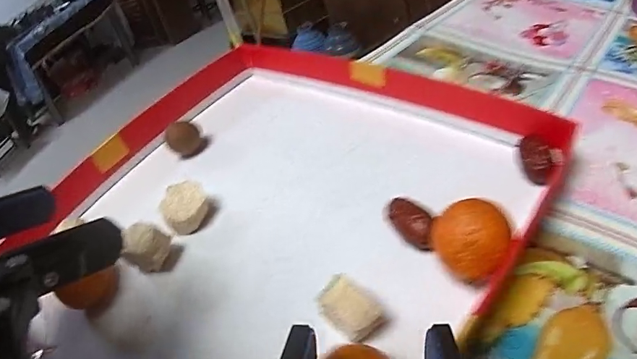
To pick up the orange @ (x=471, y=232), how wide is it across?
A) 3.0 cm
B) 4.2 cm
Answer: A
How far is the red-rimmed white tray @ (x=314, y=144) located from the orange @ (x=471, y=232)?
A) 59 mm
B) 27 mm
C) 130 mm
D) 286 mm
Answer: C
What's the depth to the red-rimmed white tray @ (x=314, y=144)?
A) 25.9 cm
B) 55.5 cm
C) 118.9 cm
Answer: A
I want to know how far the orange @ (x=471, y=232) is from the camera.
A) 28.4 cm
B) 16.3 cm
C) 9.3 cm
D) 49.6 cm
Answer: B
